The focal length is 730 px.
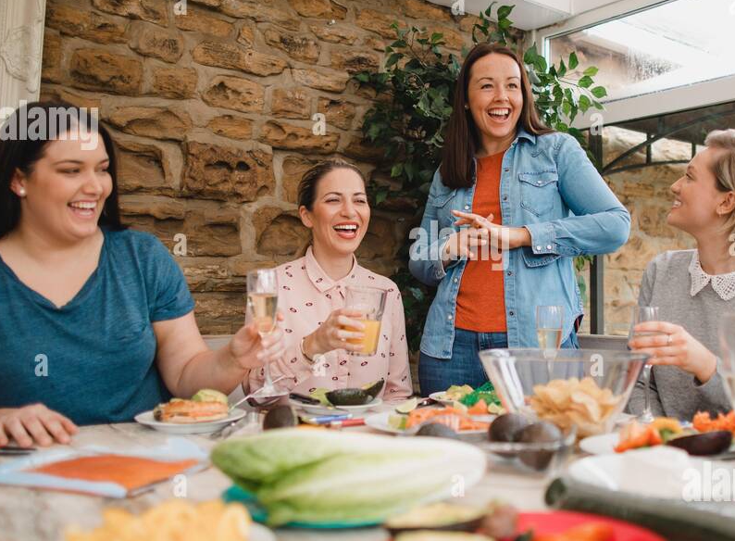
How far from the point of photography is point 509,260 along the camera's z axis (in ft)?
9.02

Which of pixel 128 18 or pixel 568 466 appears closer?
pixel 568 466

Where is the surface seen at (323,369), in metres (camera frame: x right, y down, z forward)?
(-0.15, 0.35, 2.63)

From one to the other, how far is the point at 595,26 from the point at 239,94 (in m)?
2.19

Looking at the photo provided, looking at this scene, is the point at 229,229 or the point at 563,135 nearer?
the point at 563,135

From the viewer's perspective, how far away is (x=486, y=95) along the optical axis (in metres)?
2.82

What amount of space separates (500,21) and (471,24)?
47cm

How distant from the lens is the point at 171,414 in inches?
62.3

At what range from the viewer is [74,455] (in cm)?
124

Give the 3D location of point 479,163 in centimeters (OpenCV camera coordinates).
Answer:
(47, -44, 299)

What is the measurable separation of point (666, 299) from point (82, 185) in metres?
1.78

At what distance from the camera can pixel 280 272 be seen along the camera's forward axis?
294 centimetres

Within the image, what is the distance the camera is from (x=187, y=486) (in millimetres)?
1070

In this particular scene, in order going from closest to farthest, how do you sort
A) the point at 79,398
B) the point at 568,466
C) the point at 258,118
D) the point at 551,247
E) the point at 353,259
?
1. the point at 568,466
2. the point at 79,398
3. the point at 551,247
4. the point at 353,259
5. the point at 258,118

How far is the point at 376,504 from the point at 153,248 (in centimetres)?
149

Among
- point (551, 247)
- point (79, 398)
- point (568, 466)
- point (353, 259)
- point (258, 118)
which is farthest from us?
point (258, 118)

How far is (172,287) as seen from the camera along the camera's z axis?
213 cm

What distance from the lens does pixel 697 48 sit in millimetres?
3805

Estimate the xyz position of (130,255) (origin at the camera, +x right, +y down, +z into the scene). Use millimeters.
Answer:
(-635, -40, 2085)

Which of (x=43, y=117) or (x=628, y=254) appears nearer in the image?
(x=43, y=117)

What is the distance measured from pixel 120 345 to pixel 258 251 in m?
1.74

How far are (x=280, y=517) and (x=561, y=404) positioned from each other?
604mm

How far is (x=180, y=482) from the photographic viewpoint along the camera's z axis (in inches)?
41.7
